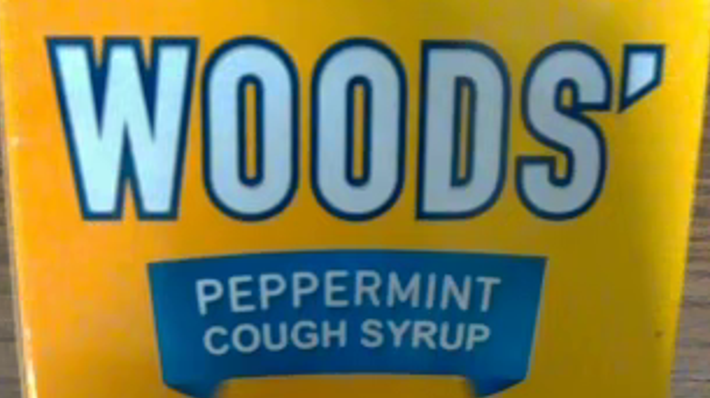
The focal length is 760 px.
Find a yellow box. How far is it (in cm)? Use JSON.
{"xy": [355, 89], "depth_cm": 5.7}
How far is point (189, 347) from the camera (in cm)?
6.1
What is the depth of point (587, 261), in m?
0.061
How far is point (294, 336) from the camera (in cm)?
6.1
